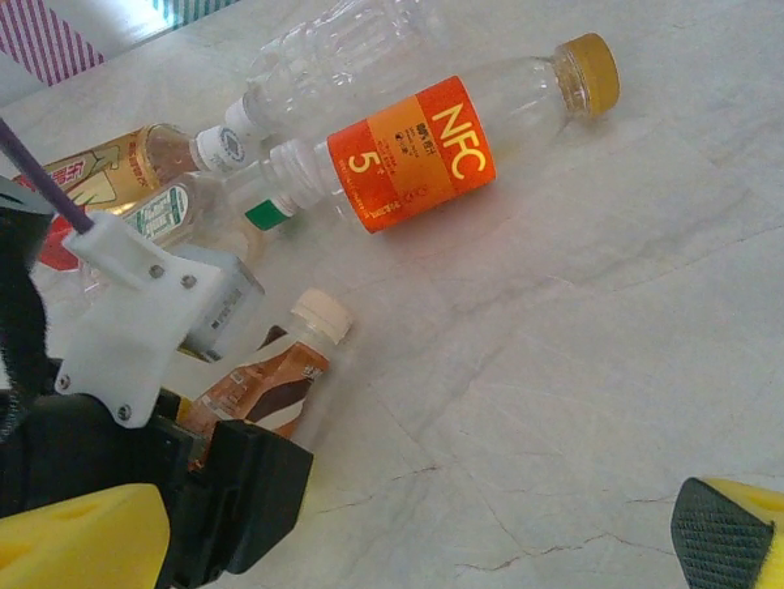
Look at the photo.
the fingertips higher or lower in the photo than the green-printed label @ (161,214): lower
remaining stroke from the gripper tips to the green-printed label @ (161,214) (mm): 232
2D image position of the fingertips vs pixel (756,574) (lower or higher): higher
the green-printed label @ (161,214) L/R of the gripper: left
